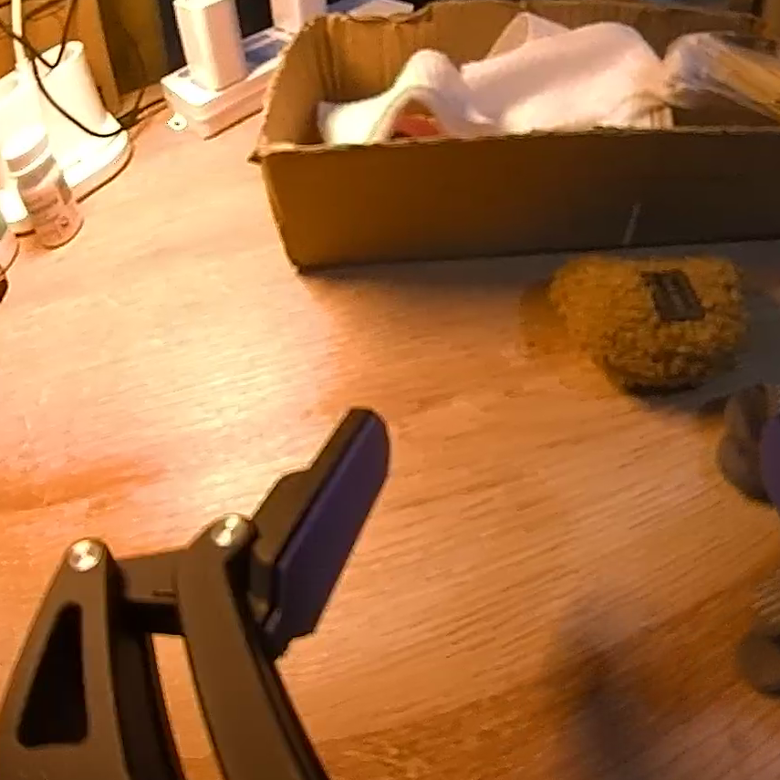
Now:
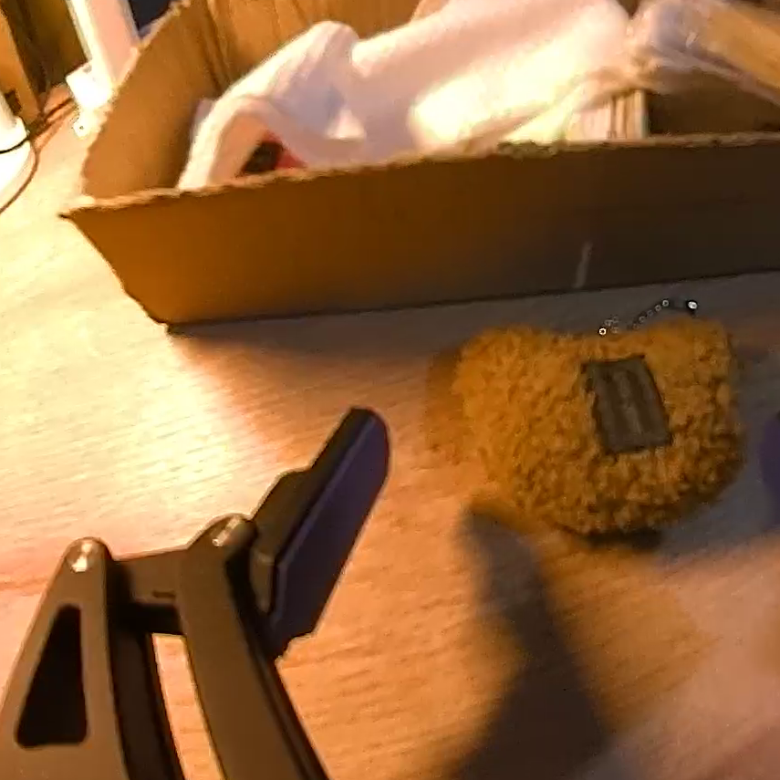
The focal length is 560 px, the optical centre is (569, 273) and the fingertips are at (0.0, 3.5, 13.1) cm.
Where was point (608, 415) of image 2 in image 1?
[661, 300]
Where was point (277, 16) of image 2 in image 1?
[383, 42]
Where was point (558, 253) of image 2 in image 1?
[616, 211]
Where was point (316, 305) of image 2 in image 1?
[433, 250]
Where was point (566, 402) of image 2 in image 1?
[635, 291]
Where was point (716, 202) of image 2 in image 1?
[724, 176]
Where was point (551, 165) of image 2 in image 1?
[624, 142]
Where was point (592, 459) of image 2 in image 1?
[654, 323]
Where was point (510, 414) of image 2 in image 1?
[597, 300]
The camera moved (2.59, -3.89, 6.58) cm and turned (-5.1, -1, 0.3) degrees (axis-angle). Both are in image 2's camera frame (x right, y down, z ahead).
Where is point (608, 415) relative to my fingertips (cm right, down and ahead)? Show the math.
Same point in image 1: (661, 300)
Lens distortion: small
With the camera's turn undone = (661, 300) rotated by (5.1, 1, -0.3) degrees = (671, 250)
Shift in y = 250 - 415 = -165 px
Pixels from centre = 250 - 273 = -23 px
Depth = (focal length · move down - pixels from centre · move ahead) / shift = (560 · (-3.89) - (-23) · 6.58) / (-165) = (-2178.4 - (-151.34)) / (-165) = -2027.06 / (-165) = 12.3 cm
Right of the camera = (x - centre x) · depth / focal length = (608 - 569) · 12.3 / 560 = 0.9 cm
Down from the camera = (y - centre y) · depth / focal length = (415 - 273) · 12.3 / 560 = 3.1 cm
Offset = (right, down, depth) - fingertips = (0.9, 3.1, 12.3) - (0.0, 3.5, 13.1) = (0.9, -0.4, -0.8) cm
Between the fingers? yes
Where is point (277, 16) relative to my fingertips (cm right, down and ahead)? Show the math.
Same point in image 1: (383, 42)
Lens distortion: too large to triangulate
Depth ≈ 18.9 cm
Right of the camera ≈ -11.9 cm
Down from the camera ≈ -10.5 cm
Offset = (right, down, depth) - fingertips = (-11.9, -10.5, 18.9) - (0.0, 3.5, 13.1) = (-11.9, -14.0, 5.8) cm
Between the fingers? no
